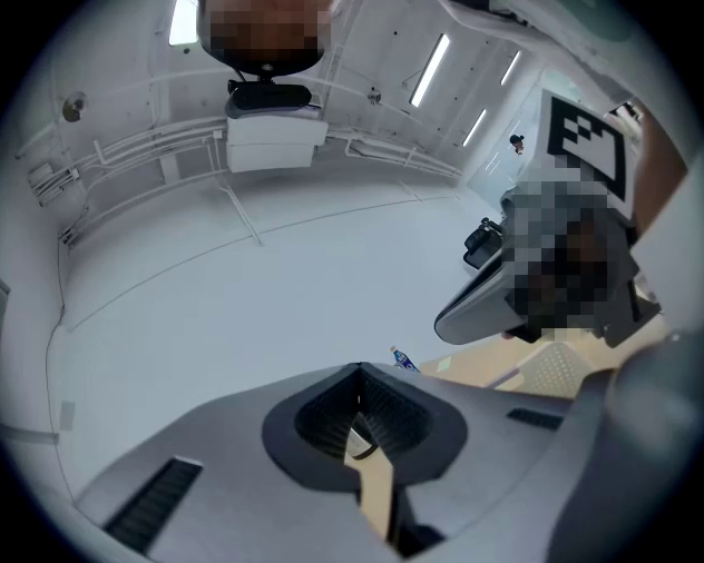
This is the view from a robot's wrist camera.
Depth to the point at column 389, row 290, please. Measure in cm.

120.4 cm

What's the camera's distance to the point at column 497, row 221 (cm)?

376.8 cm

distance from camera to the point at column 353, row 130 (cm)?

178.3 cm

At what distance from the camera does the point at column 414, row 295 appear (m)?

1.262 m

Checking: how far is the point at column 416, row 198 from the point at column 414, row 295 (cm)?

202.4 cm

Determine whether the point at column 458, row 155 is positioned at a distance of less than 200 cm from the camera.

no

